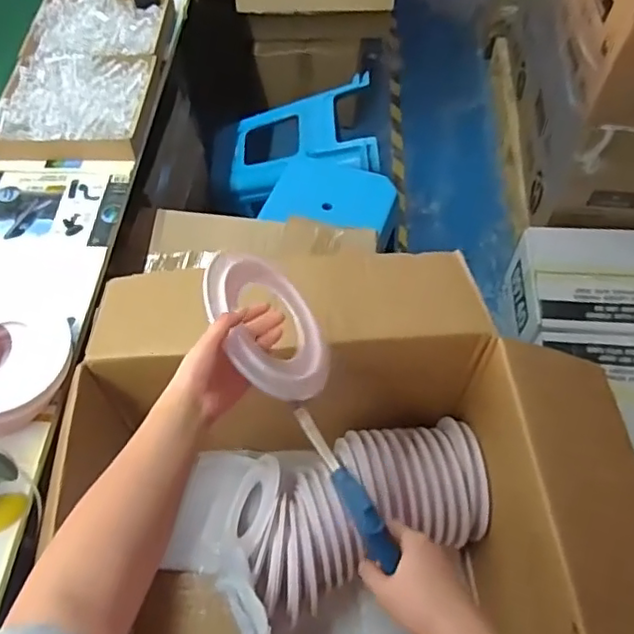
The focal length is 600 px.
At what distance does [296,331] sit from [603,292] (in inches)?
45.22

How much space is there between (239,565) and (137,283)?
1.623ft

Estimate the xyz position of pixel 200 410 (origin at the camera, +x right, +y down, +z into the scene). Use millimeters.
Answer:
(-116, 91, 575)

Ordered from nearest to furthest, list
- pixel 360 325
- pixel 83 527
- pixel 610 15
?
1. pixel 83 527
2. pixel 360 325
3. pixel 610 15

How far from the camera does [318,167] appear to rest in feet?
4.829

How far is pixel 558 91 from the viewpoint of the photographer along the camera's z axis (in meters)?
1.713

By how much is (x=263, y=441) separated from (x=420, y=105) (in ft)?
5.308

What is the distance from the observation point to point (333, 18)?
1.939 metres

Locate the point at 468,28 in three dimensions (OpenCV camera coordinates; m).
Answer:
(0.602, -1.178, 2.549)

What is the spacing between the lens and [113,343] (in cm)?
90.7

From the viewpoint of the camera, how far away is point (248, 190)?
68.75 inches

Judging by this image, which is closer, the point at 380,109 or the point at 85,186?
the point at 85,186

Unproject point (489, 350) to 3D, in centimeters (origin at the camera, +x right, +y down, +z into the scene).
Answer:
(24.1, 4.9, 88.8)

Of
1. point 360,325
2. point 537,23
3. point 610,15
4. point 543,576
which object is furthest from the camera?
point 537,23

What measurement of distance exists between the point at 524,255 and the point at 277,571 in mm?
1167

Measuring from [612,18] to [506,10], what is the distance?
1.089 m

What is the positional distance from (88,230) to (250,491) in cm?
55.4

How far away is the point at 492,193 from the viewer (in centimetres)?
212.5

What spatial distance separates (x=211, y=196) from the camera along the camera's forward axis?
68.01 inches

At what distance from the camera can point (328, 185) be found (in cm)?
147.0

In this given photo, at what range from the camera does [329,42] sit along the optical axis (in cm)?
200.6

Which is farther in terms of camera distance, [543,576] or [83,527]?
[543,576]
